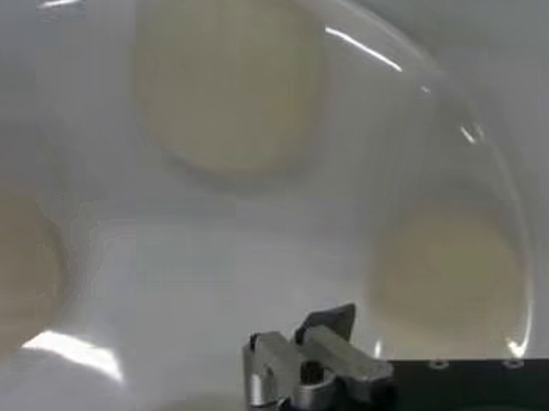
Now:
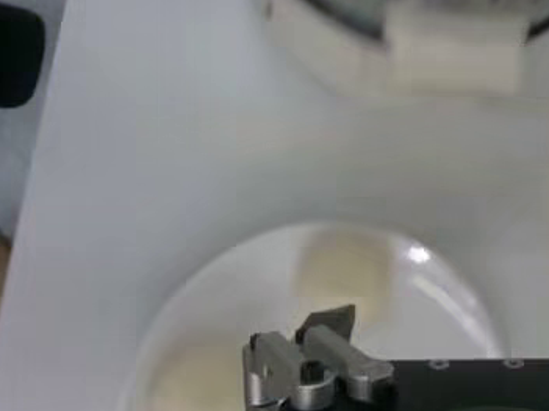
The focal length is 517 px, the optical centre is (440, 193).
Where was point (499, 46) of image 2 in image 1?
out of view
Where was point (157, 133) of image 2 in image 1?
out of view
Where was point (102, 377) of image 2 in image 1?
out of view
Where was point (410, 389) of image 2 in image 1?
on the gripper
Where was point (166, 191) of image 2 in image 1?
out of view
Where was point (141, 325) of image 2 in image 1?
out of view
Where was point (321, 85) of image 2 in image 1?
out of view
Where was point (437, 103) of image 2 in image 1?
out of view
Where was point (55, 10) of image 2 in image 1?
out of view
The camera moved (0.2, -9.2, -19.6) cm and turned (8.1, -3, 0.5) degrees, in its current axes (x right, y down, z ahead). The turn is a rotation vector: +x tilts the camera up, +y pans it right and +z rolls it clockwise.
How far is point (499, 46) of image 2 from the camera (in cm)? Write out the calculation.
In image 1: out of view, so can't triangulate
Depth ≈ 30.6 cm
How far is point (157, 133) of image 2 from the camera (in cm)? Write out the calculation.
In image 1: out of view, so can't triangulate
Depth ≈ 43.2 cm
